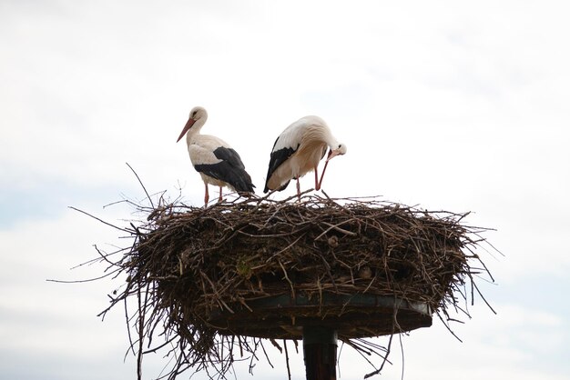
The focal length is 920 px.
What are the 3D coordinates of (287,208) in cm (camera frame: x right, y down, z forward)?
(2, 13, 638)

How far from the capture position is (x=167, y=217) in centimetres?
682

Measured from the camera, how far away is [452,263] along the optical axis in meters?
6.60

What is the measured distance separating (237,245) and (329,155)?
10.2ft

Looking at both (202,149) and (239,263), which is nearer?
(239,263)

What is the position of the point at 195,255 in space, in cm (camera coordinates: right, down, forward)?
(-62, 45, 633)

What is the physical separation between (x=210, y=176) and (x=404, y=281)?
4.45m

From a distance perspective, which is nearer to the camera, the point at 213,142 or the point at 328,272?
the point at 328,272

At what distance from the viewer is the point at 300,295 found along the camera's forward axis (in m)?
6.12

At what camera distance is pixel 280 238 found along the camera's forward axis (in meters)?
6.21

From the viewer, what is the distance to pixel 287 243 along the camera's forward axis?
6.16 meters

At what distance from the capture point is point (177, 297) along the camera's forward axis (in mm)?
6551

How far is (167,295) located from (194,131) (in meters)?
4.96

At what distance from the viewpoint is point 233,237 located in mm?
6297

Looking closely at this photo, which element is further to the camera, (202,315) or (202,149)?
(202,149)

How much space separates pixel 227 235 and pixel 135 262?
2.85 feet

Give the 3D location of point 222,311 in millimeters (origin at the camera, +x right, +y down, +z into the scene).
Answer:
(-427, 832, 6293)

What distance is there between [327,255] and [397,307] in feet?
1.96

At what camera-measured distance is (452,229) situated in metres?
6.75

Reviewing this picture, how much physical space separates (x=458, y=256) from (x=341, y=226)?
3.15 ft

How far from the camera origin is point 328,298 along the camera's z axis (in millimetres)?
6102
